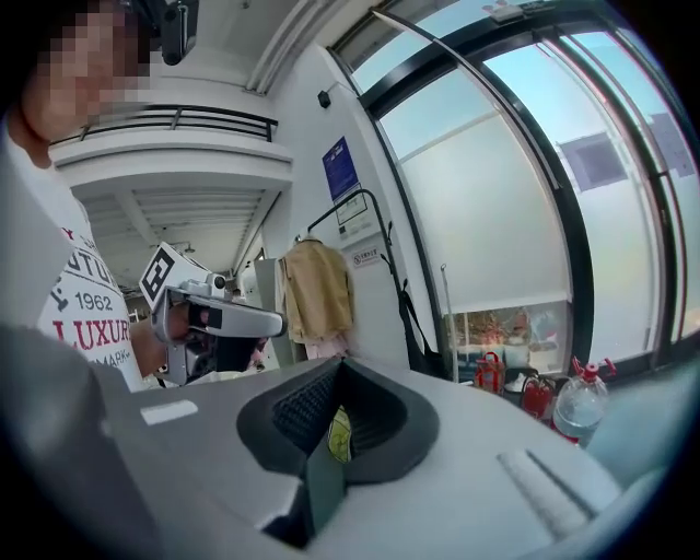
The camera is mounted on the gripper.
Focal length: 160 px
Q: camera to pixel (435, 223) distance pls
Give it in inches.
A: 43.7 inches
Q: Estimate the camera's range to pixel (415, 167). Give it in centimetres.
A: 113.5 centimetres
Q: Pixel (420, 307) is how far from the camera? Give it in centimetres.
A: 102.1 centimetres
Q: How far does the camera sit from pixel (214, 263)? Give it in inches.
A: 183.2 inches
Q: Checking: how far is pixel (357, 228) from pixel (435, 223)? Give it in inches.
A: 23.2 inches
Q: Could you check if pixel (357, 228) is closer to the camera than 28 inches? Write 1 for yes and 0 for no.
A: 0
